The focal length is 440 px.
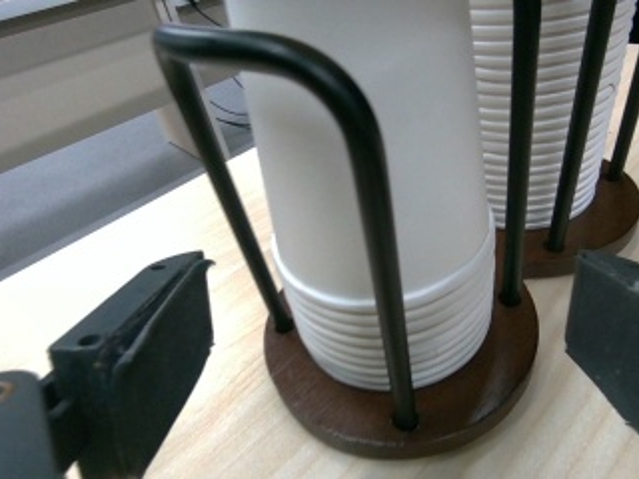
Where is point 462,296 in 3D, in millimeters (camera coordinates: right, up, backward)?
(42, -17, -124)

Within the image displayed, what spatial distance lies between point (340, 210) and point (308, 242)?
1.7cm

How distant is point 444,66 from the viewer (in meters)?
0.09

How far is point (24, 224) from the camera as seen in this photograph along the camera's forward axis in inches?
63.16

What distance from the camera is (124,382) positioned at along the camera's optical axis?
6.5 centimetres

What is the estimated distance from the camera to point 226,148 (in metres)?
1.63

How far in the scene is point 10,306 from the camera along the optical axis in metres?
0.25

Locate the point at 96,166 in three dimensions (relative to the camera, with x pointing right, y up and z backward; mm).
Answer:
(-923, 305, -1886)

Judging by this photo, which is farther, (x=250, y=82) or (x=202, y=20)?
(x=202, y=20)

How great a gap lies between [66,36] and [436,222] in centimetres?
136.0

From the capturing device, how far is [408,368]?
0.374 feet

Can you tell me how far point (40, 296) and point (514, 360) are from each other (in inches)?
9.62

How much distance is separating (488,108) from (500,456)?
0.12 meters

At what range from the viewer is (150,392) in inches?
2.84

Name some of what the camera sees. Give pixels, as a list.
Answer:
- wire holder (402, 390)

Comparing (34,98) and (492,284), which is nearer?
(492,284)

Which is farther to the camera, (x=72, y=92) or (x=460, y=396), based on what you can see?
(x=72, y=92)

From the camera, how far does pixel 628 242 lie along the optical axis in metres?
0.18
